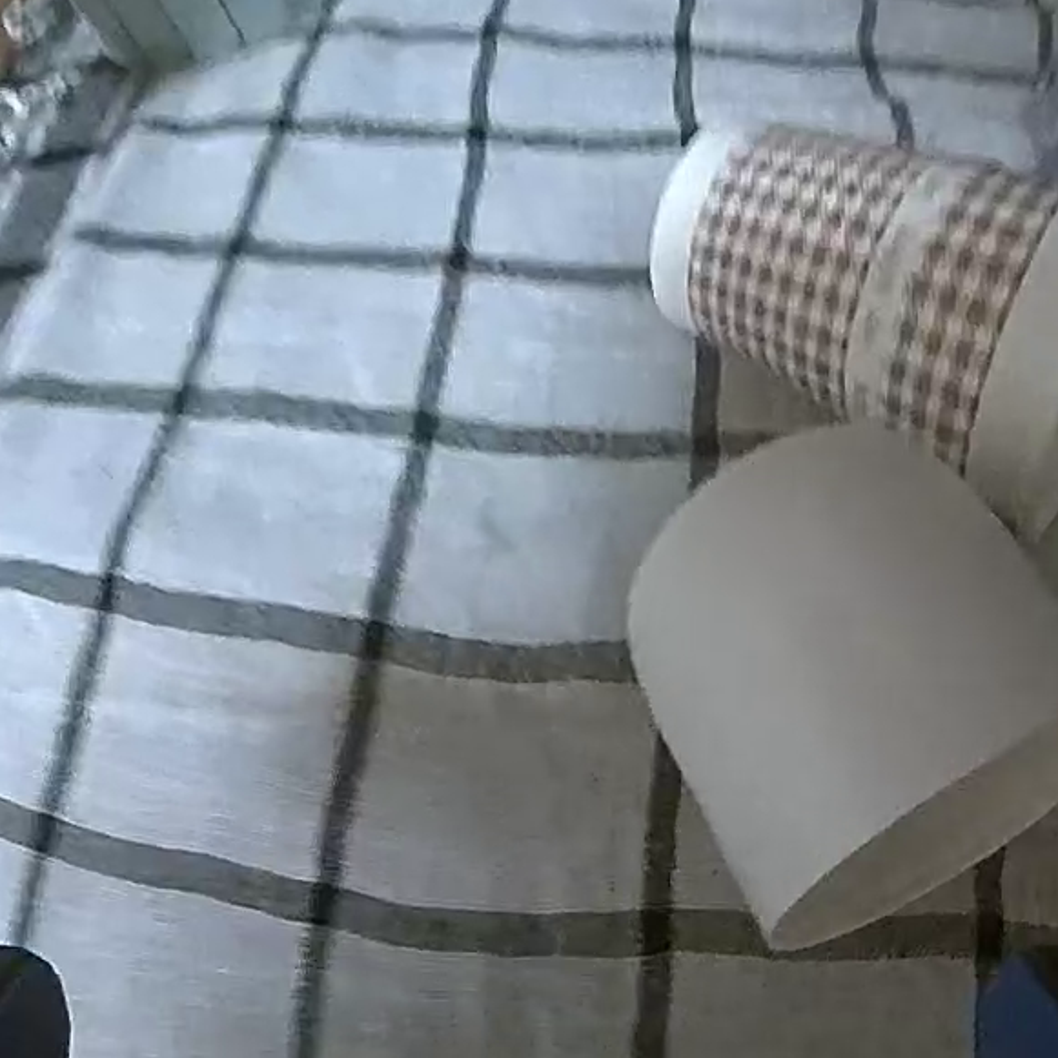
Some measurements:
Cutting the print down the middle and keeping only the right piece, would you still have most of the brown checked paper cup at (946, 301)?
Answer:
yes
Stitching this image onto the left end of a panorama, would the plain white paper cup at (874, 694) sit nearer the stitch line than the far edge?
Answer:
yes
